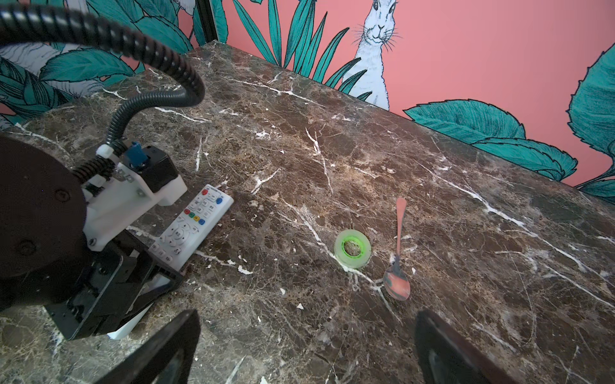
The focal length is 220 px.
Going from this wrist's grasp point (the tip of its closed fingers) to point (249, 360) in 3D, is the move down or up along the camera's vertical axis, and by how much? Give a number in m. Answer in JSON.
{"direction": "down", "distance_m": 0.115}

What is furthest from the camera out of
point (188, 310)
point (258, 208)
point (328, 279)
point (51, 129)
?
point (51, 129)

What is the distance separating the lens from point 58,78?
0.485m

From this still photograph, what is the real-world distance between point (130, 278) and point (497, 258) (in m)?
0.457

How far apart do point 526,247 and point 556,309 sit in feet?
0.272

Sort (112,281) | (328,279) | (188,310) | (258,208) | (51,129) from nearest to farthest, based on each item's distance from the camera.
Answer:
1. (188,310)
2. (112,281)
3. (328,279)
4. (258,208)
5. (51,129)

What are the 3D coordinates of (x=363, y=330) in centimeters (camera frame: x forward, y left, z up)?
(25.8, -7.0, -14.8)

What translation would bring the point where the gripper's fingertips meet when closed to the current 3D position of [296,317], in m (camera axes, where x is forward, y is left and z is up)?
(0.167, 0.010, -0.085)

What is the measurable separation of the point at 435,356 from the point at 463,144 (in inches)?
20.00

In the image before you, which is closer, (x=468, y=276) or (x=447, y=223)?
(x=468, y=276)

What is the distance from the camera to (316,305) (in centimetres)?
27.0

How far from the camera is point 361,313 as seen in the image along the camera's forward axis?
0.881ft

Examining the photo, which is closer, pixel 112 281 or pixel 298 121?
pixel 112 281

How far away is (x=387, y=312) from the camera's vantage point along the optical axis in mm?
270

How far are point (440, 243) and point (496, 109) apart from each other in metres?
0.314

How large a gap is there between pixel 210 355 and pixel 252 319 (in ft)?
0.175

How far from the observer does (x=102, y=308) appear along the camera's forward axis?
0.170 meters

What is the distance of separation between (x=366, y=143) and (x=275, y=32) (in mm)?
414

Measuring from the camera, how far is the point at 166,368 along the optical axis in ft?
0.240

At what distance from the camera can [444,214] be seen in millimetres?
357

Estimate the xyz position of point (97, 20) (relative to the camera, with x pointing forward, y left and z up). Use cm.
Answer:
(7.4, 7.2, 5.8)

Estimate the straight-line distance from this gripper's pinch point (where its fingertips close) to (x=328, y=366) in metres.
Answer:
0.189

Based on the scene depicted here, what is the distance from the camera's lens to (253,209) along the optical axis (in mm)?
344

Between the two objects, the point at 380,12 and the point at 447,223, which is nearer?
the point at 447,223

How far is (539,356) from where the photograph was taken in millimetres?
252

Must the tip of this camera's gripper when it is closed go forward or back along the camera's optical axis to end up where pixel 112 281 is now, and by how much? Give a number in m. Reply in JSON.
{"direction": "forward", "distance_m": 0.074}

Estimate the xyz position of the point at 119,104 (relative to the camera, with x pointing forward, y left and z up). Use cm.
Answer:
(47.7, 41.2, 19.8)
